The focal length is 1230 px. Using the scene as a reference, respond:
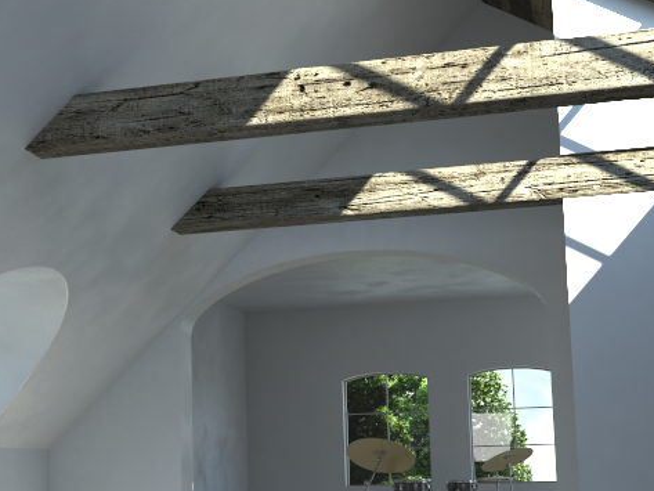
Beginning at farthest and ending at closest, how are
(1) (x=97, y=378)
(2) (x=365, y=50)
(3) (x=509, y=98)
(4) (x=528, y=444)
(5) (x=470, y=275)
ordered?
(4) (x=528, y=444)
(5) (x=470, y=275)
(1) (x=97, y=378)
(2) (x=365, y=50)
(3) (x=509, y=98)

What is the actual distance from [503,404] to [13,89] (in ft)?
29.7

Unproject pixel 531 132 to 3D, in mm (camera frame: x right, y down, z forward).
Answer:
(1373, -757, 8417)

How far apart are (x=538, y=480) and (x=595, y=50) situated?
344 inches

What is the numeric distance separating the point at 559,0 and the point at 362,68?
2322mm

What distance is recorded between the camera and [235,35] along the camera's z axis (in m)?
6.35

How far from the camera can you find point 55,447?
8.78 meters

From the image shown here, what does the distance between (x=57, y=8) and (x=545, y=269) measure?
4.24m

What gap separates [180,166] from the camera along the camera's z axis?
22.9 ft

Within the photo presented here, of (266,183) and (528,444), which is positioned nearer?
(266,183)

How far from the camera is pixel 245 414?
13.8 m

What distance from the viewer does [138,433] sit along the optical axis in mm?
8653

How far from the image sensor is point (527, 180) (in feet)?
23.3

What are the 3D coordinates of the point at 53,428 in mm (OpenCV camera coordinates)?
(-1938, 1290, 8532)

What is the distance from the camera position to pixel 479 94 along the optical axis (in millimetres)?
5195

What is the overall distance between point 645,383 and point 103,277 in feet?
10.4

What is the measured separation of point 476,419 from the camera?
1336 cm

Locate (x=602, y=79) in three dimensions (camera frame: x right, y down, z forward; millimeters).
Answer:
(1111, -668, 5092)

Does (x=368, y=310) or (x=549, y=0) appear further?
(x=368, y=310)

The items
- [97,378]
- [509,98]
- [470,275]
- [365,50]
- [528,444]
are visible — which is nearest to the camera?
[509,98]

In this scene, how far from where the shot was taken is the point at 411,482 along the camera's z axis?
1097 cm

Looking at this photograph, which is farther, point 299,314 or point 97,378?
point 299,314

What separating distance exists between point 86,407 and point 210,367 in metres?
3.98
